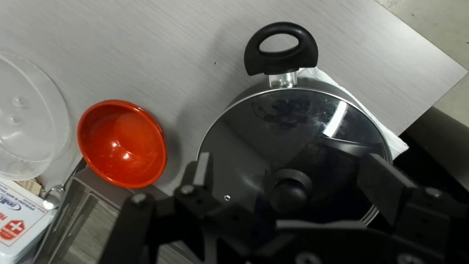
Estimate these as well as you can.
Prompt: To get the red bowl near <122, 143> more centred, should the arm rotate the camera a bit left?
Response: yes

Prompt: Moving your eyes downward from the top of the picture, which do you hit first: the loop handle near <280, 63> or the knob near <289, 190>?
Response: the loop handle

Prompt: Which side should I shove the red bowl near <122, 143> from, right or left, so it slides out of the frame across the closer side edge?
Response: right

